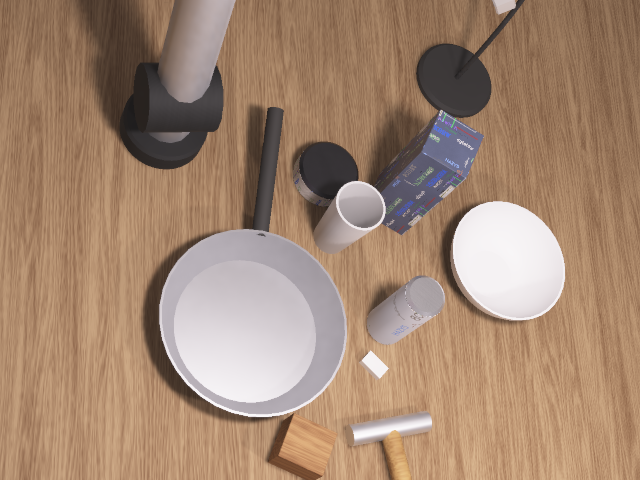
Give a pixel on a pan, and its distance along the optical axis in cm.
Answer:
(254, 312), 139.8 cm

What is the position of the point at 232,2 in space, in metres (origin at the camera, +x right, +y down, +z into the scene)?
(-0.097, -0.263, 1.222)

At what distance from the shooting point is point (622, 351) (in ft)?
5.171

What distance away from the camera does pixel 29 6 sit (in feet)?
4.755

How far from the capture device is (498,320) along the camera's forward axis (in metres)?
1.524

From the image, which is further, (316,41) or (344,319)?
(316,41)

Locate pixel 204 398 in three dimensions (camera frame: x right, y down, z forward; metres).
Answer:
(-0.135, 0.186, 1.293)

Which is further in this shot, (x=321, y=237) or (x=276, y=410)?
(x=321, y=237)

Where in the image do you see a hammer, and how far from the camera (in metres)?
[391, 438], 1.379 metres

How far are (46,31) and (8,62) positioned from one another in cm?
7.0

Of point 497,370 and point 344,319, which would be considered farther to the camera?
point 497,370

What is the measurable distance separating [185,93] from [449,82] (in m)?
0.469

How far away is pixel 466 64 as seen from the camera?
5.227 ft

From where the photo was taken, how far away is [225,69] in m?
1.518

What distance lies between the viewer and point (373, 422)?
1.380m

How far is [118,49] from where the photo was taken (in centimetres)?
147.2

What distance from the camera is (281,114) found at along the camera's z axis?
1.437m

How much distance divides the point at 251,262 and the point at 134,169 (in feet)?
0.630

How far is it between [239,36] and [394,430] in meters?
0.586
